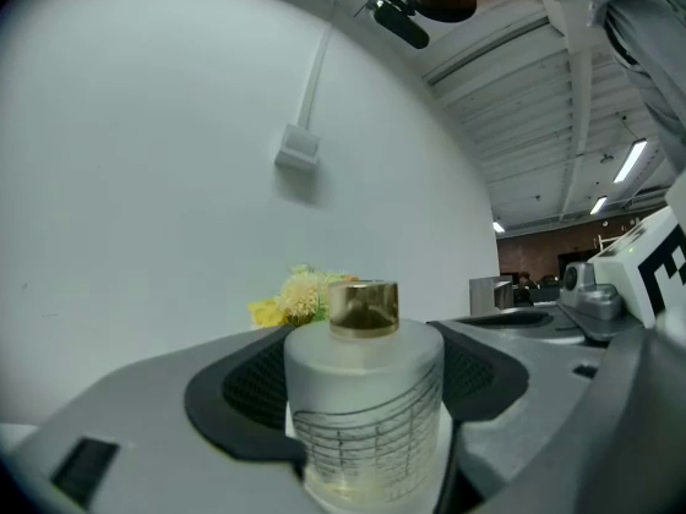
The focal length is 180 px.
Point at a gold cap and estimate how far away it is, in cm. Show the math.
Pixel: (361, 309)
Opposite edges: (330, 309), (397, 309)
Size in pixels = 397 − 330 = 67 px
True size ≈ 3.5 cm
Distance from the camera = focal length × true size / size in pixels = 180 × 3.5 / 67 = 9.4 cm
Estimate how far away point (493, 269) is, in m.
1.254
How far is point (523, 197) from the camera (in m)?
2.973
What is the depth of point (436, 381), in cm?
7.7
